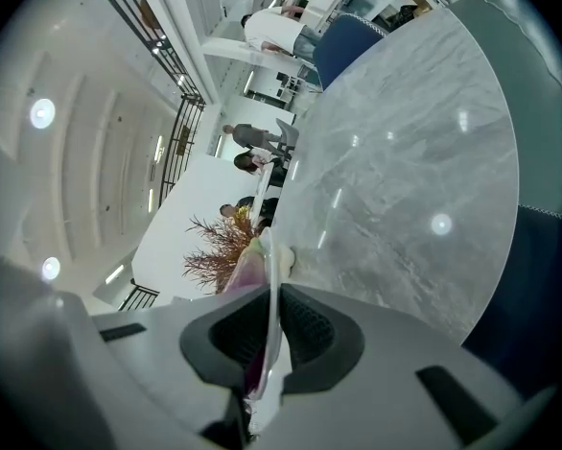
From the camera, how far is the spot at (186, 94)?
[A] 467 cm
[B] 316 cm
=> [B]
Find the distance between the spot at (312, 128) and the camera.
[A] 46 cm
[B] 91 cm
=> [A]
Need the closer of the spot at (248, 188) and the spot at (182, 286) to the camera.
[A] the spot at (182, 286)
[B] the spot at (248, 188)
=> [B]
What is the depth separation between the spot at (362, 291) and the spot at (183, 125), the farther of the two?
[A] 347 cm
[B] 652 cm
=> [A]
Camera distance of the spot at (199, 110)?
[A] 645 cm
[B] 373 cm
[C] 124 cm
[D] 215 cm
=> [B]
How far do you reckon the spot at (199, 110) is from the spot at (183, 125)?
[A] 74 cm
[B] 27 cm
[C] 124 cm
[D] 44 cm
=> [A]
